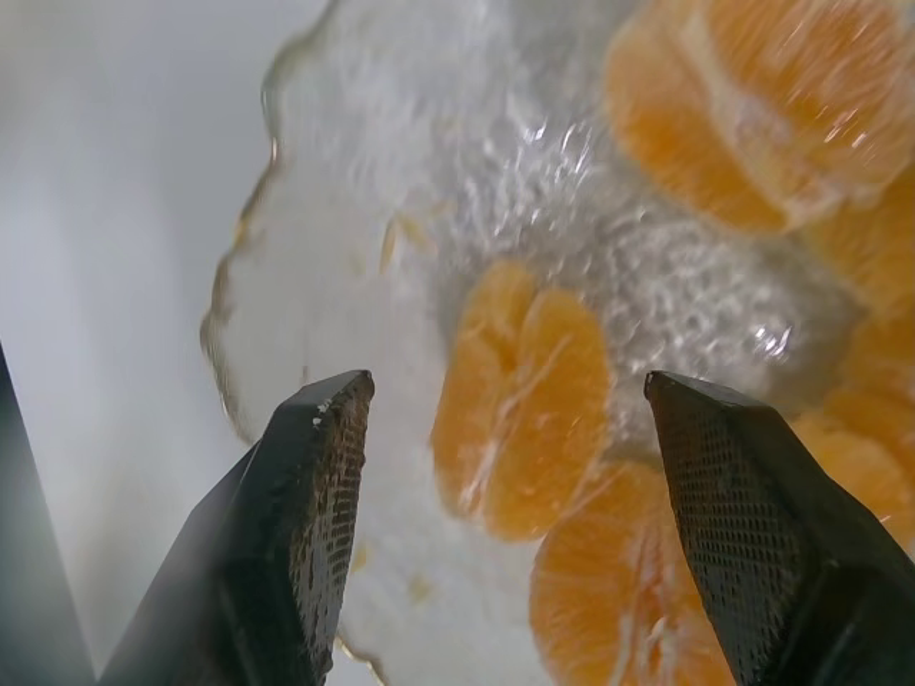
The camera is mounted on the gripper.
Width of the orange segments at (523, 409) please. (Unit: mm) Format: JSON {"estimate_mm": 42}
What's the distance from my viewpoint to the orange segments at (523, 409) in mm? Format: JSON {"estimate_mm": 133}
Length of the orange segments at (523, 409) in mm? Format: JSON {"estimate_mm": 63}
